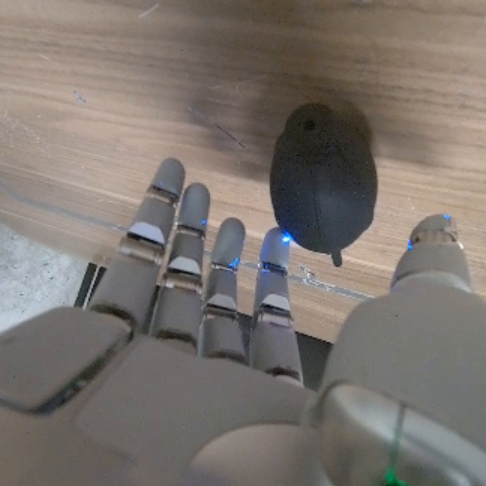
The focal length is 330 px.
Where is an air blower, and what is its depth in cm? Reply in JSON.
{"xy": [324, 170], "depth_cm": 13.0}
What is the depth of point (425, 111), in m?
0.14
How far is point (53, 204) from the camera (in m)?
0.43
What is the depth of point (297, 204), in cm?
13.9
